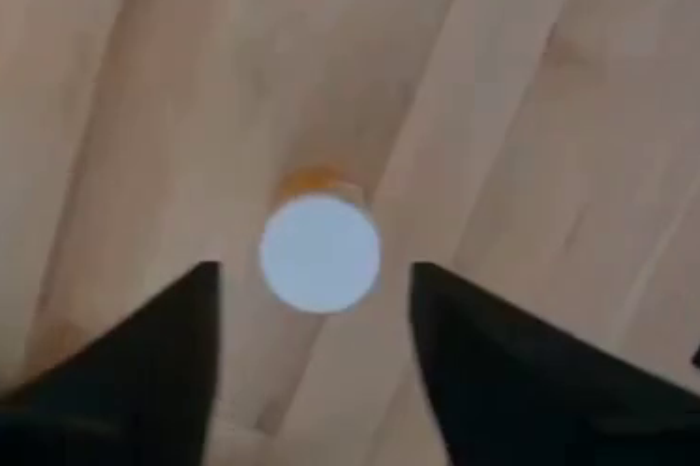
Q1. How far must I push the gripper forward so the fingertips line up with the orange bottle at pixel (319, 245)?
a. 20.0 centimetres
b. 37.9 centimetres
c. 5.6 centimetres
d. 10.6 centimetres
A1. d

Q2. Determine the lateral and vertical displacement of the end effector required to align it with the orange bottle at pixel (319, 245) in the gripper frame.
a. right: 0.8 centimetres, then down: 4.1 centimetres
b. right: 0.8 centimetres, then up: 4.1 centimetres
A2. a

